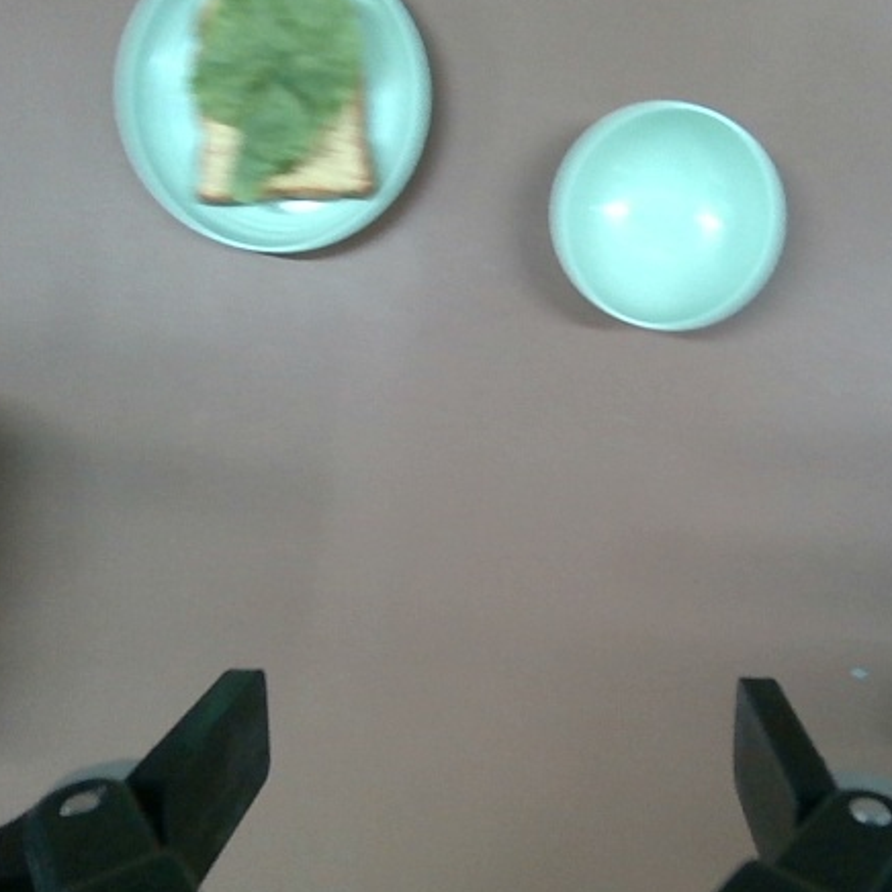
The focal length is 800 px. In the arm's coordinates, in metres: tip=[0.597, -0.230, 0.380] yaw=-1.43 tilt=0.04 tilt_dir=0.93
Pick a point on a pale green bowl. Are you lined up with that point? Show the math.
Pale green bowl: pixel (665, 195)
Spot straight below the gripper: (553, 475)
Error right in the picture ≈ 0.078 m
Error up in the picture ≈ 0.185 m
Picture right, in the arm's axes = (cos(yaw), sin(yaw)) = (cos(-1.43), sin(-1.43)) = (0.140, -0.990)
Picture up, in the arm's axes = (-sin(yaw), cos(yaw)) = (0.990, 0.140)
Move = error right · picture right + error up · picture up = 0.078 · (0.140, -0.990) + 0.185 · (0.990, 0.140) = (0.194, -0.051) m
Goal = tip + move = (0.597, -0.230) + (0.194, -0.051) = (0.791, -0.281) m
Distance to move = √(0.194² + (-0.051)²) = 0.201 m
Lined up (within 0.02 m)? 0.201 ≥ 0.02, so no
